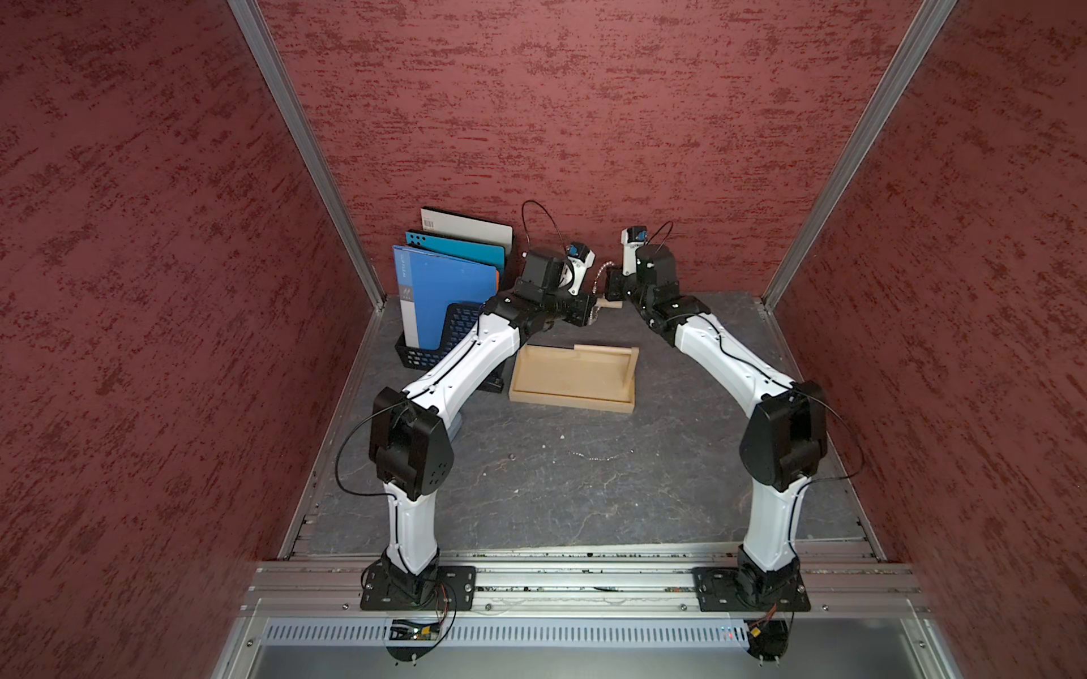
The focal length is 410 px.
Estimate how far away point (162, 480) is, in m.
0.584
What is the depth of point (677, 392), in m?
1.032
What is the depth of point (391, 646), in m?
0.712
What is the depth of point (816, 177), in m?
0.978
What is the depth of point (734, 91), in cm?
82.4
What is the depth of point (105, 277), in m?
0.509
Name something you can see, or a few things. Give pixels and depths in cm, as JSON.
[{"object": "aluminium front rail", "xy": [527, 597], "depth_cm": 74.7}, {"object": "white grey folder", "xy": [434, 221], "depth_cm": 101.1}]
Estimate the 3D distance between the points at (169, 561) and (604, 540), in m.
0.696
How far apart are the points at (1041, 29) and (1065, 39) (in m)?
0.045
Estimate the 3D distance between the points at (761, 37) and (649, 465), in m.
0.869
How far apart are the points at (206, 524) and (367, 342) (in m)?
0.608
